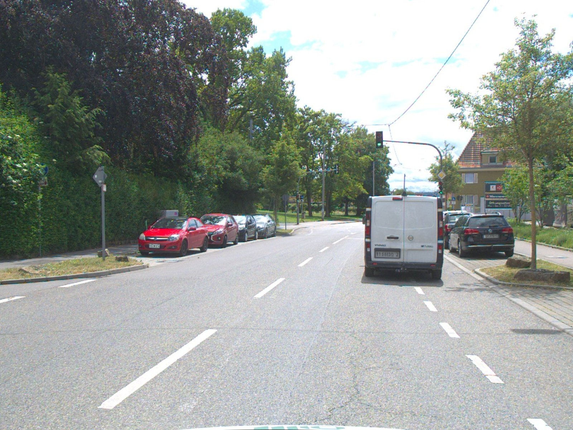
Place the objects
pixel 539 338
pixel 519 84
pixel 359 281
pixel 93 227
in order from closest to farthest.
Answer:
pixel 539 338, pixel 359 281, pixel 519 84, pixel 93 227

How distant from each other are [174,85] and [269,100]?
2570cm

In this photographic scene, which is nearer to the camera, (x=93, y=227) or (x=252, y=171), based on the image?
(x=93, y=227)

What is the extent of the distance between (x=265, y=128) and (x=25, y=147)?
113 ft

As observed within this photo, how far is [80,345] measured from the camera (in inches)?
266

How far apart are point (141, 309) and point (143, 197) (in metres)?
19.6

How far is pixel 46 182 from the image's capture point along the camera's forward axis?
771 inches

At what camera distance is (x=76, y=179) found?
22.1 meters

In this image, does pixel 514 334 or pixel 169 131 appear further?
pixel 169 131

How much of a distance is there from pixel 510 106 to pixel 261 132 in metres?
38.8

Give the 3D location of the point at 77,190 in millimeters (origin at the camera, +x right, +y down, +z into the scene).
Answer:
(-8027, -881, 21982)

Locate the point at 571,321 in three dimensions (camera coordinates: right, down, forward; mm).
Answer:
(4108, 1462, 8495)

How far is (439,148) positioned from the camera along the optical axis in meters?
39.4

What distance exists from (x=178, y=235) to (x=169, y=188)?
11741 mm

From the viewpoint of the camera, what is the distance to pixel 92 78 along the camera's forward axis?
22968 mm

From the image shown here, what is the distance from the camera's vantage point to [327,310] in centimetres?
933

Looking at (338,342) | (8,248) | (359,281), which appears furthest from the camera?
(8,248)

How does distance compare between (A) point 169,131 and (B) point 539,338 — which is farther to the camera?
(A) point 169,131

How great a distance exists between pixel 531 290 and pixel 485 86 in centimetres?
513

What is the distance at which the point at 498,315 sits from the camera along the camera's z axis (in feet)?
30.1

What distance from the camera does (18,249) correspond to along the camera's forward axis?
18331mm

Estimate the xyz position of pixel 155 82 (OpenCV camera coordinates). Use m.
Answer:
(-5.59, -5.41, 24.61)

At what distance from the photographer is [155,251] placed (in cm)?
2094
